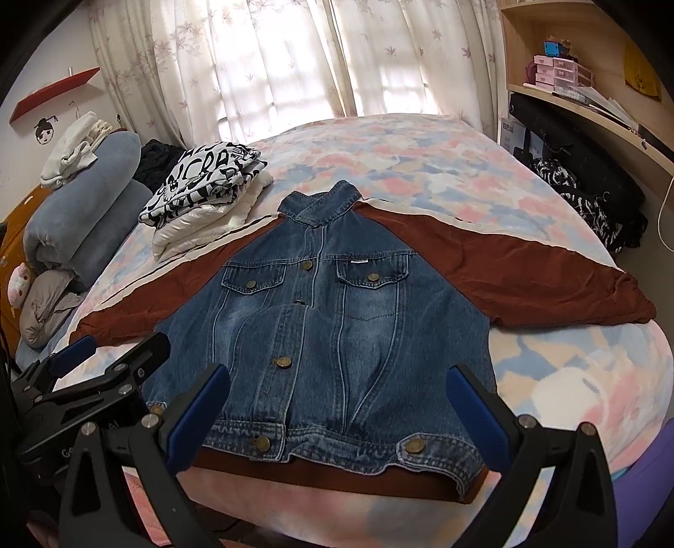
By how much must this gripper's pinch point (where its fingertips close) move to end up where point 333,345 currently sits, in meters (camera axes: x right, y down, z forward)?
(-0.006, 0.026, 0.160)

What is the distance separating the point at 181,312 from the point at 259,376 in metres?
0.219

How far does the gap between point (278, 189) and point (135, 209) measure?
74.4 cm

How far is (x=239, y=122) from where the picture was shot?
48.01 inches

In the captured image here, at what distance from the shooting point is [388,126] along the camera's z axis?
930 millimetres

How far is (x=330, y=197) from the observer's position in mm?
558

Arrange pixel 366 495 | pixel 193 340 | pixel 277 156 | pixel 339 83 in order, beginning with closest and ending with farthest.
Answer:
pixel 366 495 → pixel 193 340 → pixel 277 156 → pixel 339 83

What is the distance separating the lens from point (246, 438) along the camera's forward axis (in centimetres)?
22.0

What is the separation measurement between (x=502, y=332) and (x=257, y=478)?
33.2cm

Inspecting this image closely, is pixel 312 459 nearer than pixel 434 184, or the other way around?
pixel 312 459

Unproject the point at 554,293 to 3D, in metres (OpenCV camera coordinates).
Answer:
(0.306, 0.004, 0.271)

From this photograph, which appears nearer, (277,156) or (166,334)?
(166,334)

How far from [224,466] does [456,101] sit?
1.539 m

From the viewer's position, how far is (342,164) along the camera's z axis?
72.1cm

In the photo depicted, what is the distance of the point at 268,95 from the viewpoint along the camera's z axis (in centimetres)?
109.8

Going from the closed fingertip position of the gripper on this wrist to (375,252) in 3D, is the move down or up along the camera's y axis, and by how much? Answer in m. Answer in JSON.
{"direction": "up", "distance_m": 0.102}

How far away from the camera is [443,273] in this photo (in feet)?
1.176

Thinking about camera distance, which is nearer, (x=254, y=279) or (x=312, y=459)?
(x=312, y=459)

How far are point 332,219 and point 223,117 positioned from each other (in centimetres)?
133.6

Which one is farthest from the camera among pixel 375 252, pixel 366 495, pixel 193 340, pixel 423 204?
pixel 423 204

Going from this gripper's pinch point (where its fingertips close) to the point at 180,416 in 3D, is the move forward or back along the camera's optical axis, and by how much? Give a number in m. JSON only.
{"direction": "back", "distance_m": 0.062}

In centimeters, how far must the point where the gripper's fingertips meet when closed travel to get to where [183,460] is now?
8.9

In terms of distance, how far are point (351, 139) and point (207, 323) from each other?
85.1 centimetres

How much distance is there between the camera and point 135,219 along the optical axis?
0.841 metres

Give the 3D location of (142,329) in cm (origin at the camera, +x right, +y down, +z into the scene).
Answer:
(-36.0, 7.1, 37.2)

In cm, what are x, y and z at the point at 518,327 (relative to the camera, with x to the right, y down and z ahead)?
(23.9, 4.9, 28.0)

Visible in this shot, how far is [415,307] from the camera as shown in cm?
33.7
